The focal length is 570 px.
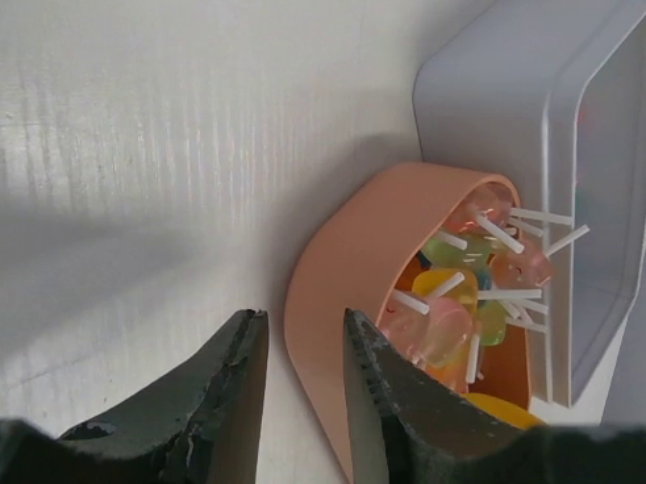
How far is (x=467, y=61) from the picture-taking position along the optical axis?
0.220 meters

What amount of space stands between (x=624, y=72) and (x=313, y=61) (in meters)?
0.168

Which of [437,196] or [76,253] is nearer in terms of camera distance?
[76,253]

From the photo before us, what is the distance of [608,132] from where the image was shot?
0.967ft

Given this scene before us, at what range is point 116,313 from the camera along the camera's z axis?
0.507 ft

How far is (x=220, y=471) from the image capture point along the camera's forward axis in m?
0.075

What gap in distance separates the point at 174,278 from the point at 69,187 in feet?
0.138

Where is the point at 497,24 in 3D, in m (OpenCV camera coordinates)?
(0.072, -0.089, 0.237)

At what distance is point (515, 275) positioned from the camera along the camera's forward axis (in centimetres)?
20.6

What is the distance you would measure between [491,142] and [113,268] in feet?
0.472

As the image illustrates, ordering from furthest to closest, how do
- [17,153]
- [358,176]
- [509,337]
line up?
[509,337] → [358,176] → [17,153]

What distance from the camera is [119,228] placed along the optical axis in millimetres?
149

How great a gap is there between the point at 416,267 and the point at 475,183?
0.116 ft

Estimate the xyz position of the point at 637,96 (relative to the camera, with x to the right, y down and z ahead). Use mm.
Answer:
(149, -69, 274)

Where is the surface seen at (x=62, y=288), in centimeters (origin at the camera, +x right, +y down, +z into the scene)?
(-6.5, 1.2, 14.1)

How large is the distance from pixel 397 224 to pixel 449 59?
83 mm

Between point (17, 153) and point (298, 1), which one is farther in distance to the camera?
point (298, 1)

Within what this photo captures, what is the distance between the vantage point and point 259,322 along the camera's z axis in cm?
12.9

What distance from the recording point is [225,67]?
0.160m

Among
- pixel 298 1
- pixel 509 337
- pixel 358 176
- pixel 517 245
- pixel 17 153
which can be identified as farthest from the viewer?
pixel 509 337

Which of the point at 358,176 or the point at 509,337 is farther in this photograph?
the point at 509,337

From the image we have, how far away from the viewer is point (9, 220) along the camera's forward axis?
127mm
